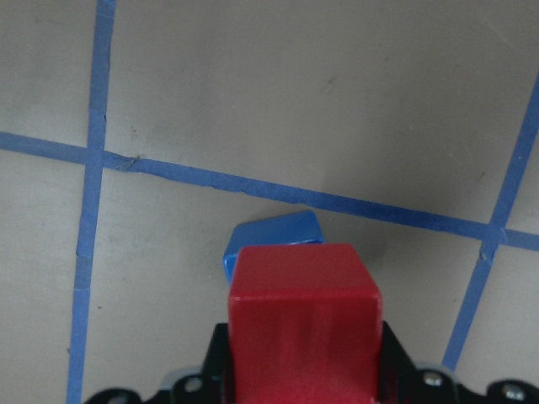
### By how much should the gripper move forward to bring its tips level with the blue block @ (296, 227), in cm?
4.8 cm

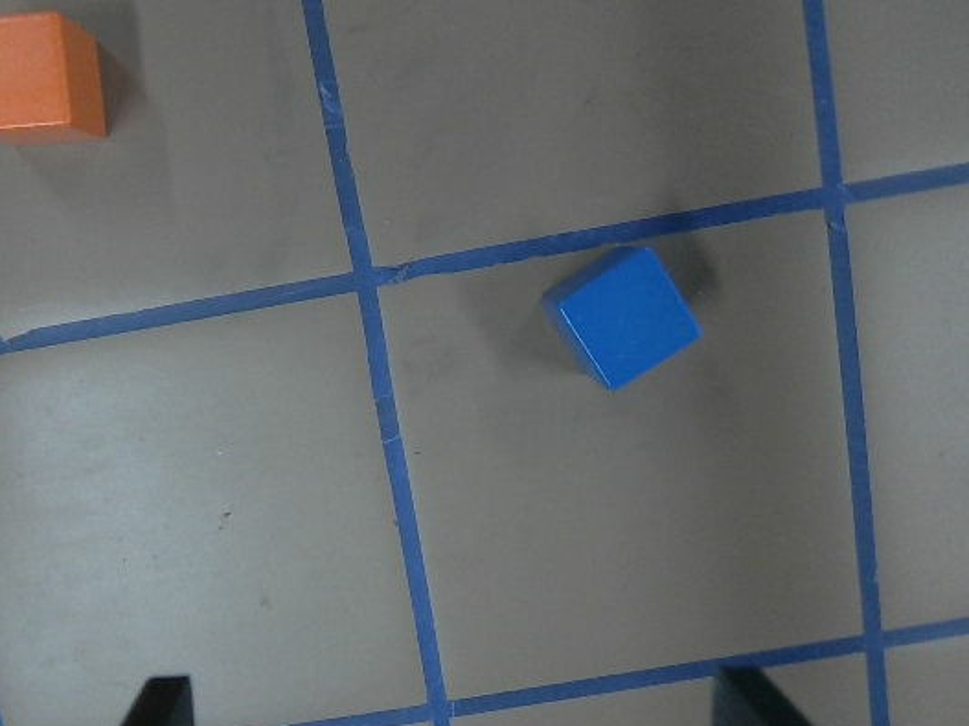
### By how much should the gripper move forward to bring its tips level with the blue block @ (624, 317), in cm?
23.5 cm

